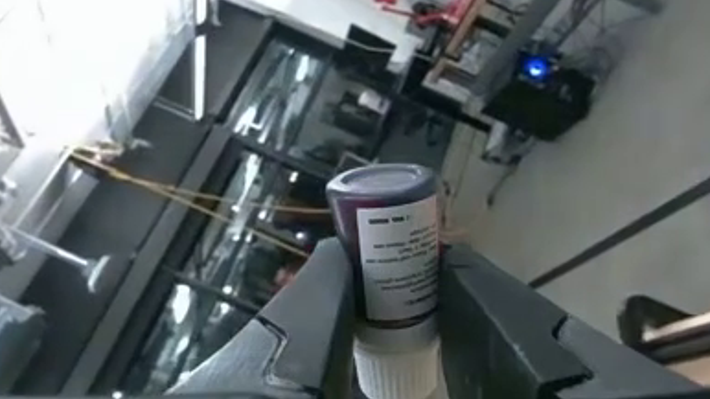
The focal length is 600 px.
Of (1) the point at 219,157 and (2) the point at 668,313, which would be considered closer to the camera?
(2) the point at 668,313

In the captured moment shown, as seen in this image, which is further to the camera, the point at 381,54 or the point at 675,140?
the point at 381,54

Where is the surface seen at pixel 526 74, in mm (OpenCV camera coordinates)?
(988, -722, 3421)

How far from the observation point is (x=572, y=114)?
3.492 meters

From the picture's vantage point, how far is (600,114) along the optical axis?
324.4cm

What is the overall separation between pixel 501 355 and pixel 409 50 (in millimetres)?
4033

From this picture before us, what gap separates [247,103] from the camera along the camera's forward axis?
15.721 feet

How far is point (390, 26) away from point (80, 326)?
2.953 meters

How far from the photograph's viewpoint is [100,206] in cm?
426.7

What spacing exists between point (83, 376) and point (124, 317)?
0.433m

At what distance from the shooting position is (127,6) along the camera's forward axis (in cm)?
386.9

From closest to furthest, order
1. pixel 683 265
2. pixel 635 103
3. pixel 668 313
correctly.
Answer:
pixel 668 313 → pixel 683 265 → pixel 635 103

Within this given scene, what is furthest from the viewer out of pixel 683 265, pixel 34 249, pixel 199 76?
pixel 199 76

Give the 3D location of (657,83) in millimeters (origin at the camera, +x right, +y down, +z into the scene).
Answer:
(1406, -540, 2762)

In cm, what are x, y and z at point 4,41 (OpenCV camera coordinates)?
(-179.7, -81.1, 298.7)

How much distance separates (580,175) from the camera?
320.0 cm

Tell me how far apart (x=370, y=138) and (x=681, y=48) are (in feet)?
8.550

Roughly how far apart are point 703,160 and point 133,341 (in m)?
3.573

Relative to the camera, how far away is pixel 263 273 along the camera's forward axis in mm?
4545

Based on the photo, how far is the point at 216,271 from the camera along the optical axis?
4.477 meters

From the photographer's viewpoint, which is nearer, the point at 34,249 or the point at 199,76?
the point at 34,249

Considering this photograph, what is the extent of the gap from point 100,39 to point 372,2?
6.488ft

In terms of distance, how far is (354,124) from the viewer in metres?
4.896
